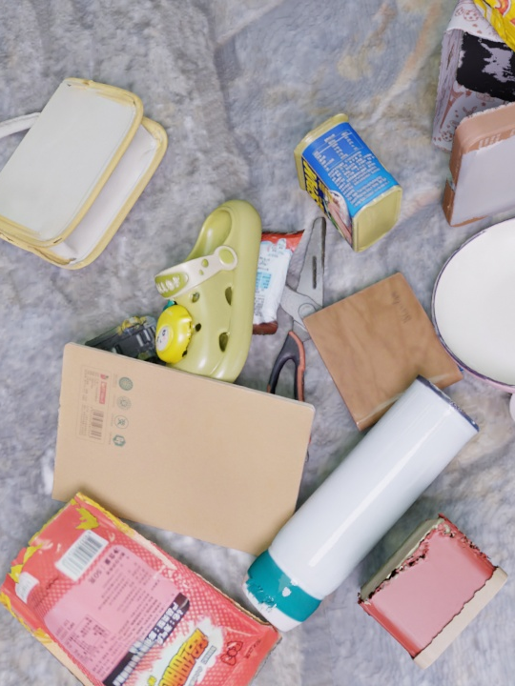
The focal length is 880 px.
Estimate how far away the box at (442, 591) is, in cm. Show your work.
Opposite edges: (473, 543), (389, 634)
Actual size across the line of sight ~ 9.1 cm
Apparent size = sqrt((473 - 389)**2 + (634 - 543)**2) = 124 px
Depth = focal length * actual size / apparent size = 880 * 9.1 / 124 = 64.6 cm
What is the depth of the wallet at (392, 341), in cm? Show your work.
Opposite edges: (317, 310), (375, 422)
Actual size across the line of sight ~ 10.9 cm
Apparent size = sqrt((375 - 317)**2 + (422 - 310)**2) = 126 px
Depth = focal length * actual size / apparent size = 880 * 10.9 / 126 = 76.1 cm
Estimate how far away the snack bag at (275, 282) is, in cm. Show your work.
Opposite edges: (282, 232), (271, 334)
Actual size across the line of sight ~ 9.0 cm
Apparent size = sqrt((282 - 271)**2 + (334 - 232)**2) = 103 px
Depth = focal length * actual size / apparent size = 880 * 9.0 / 103 = 76.9 cm
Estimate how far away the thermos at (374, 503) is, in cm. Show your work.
Opposite edges: (451, 400), (259, 613)
Actual size across the line of sight ~ 22.8 cm
Apparent size = sqrt((451 - 259)**2 + (613 - 400)**2) = 287 px
Depth = focal length * actual size / apparent size = 880 * 22.8 / 287 = 69.9 cm
